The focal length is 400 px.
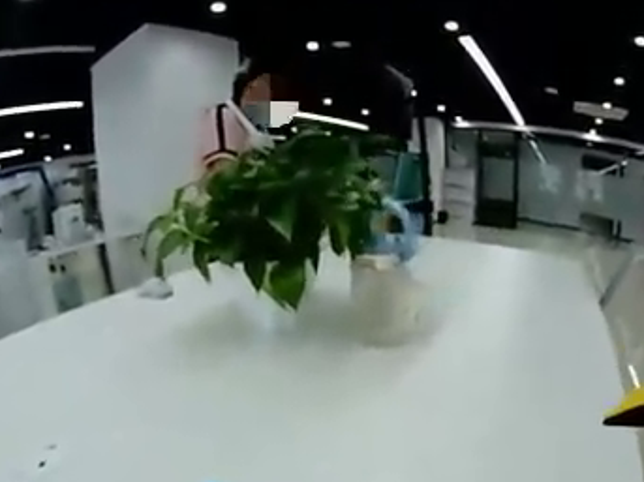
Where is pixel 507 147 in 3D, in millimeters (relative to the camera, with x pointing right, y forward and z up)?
(2806, 5526, 1582)

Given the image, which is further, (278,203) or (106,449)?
(278,203)

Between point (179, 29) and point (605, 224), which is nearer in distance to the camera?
point (179, 29)

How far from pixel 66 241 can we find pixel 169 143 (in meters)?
1.153

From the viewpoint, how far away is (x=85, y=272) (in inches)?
128.23

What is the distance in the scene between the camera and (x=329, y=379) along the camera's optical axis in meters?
0.506

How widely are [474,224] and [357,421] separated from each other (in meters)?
5.918

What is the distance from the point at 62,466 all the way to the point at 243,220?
42.0cm

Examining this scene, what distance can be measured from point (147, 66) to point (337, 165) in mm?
3035

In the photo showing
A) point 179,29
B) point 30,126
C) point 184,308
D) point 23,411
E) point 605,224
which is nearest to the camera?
point 23,411

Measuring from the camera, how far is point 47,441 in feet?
1.140

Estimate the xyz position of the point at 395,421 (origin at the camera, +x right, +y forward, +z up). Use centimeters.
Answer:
(8.7, 40.8, -19.8)

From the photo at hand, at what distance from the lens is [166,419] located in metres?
0.410

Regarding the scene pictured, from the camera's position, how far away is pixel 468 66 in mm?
4415

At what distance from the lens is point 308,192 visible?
1.939 ft

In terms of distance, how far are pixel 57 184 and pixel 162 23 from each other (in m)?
2.663

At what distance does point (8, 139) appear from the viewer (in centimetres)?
380.1

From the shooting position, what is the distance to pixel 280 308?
2.609 ft

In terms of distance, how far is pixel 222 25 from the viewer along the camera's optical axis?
331.8 cm

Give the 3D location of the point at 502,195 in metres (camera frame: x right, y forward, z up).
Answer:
(2.708, 5.605, 0.818)

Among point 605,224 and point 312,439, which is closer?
point 312,439

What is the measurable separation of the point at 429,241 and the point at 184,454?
140.7 cm

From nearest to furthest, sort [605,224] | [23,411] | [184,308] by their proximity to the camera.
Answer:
[23,411] < [184,308] < [605,224]
